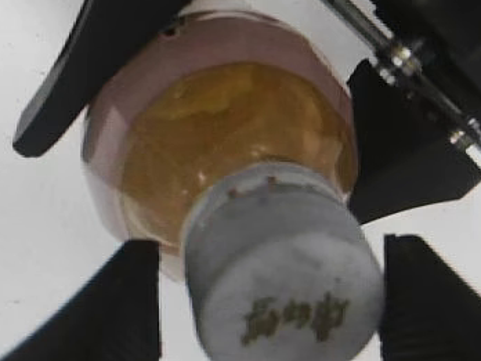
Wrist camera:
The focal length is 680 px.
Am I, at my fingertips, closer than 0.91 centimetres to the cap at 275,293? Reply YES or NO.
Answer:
NO.
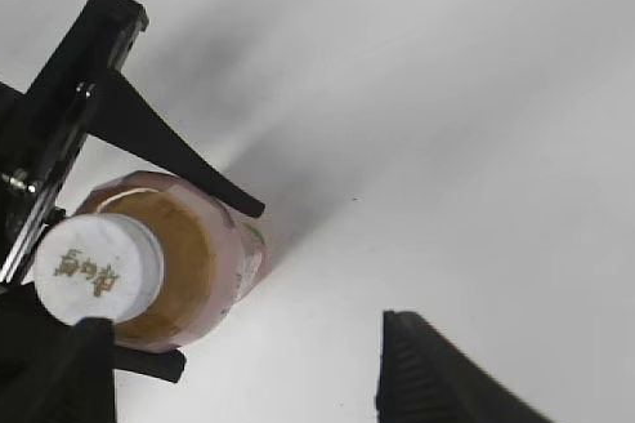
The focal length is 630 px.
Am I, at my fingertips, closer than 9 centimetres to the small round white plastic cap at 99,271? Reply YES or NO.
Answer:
YES.
